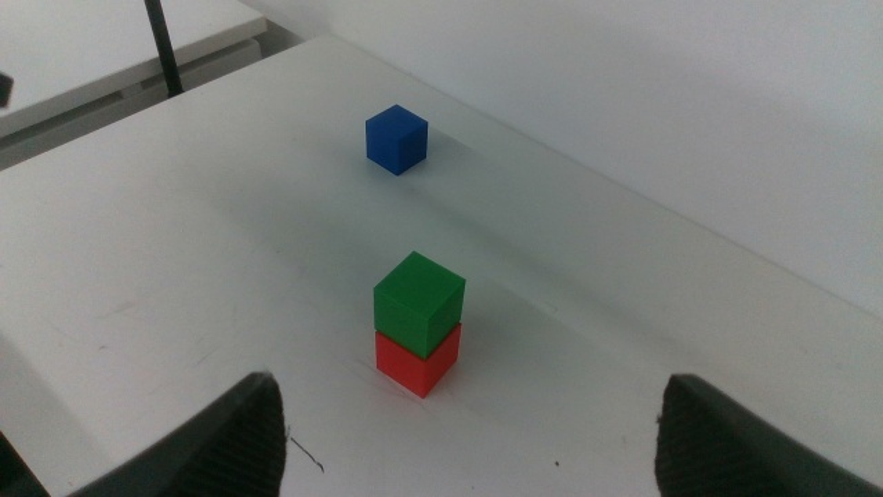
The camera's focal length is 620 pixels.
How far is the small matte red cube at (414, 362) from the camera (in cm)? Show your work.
Actual size ≈ 6.6 cm
Opposite edges: (377, 366), (455, 358)
Size in the image = sqrt((455 - 377)^2 + (366 - 358)^2) = 78 px
Distance from the camera = focal length * actual size / size in the image = 620 * 6.6 / 78 = 52.5 cm
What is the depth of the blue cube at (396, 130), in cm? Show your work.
Actual size ≈ 7.9 cm
Opposite edges: (396, 105), (396, 174)
Size in the image = 174 - 105 = 69 px
Distance from the camera = focal length * actual size / size in the image = 620 * 7.9 / 69 = 71.0 cm
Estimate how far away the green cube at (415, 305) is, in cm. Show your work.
Actual size ≈ 6.6 cm
Opposite edges: (394, 339), (440, 267)
Size in the image = sqrt((440 - 394)^2 + (339 - 267)^2) = 85 px
Distance from the camera = focal length * actual size / size in the image = 620 * 6.6 / 85 = 48.1 cm
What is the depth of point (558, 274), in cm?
62.0
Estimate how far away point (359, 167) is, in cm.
71.6
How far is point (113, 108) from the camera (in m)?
0.859
